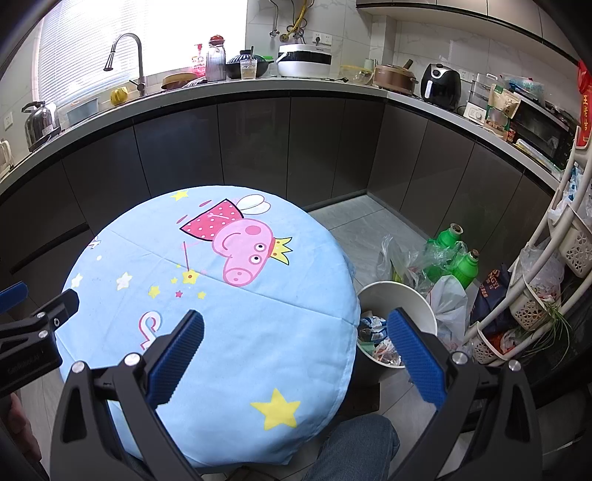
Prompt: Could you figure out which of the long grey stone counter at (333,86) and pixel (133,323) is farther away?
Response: long grey stone counter at (333,86)

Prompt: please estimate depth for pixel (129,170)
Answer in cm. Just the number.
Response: 67.8

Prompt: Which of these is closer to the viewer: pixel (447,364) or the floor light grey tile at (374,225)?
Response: pixel (447,364)

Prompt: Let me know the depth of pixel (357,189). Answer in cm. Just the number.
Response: 156.0

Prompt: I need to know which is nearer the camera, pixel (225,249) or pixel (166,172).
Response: pixel (225,249)

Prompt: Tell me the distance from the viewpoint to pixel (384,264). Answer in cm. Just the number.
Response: 94.8

